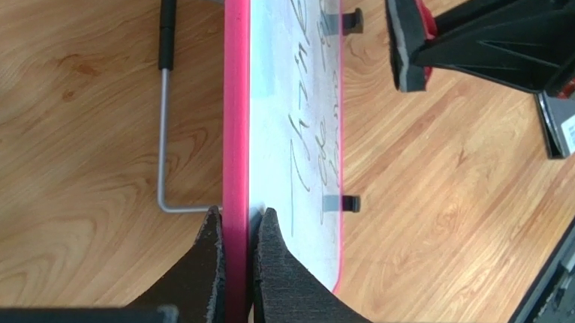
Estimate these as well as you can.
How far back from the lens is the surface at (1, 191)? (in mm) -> 263 millimeters.
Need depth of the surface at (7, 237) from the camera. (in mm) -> That's 264 millimeters.
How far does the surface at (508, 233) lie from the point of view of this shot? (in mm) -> About 590 millimeters.
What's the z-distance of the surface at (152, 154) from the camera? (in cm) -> That's 32.1 centimeters.
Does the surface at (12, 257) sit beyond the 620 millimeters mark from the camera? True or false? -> false
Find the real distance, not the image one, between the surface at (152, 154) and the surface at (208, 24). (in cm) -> About 10.5 centimeters, straight-line.
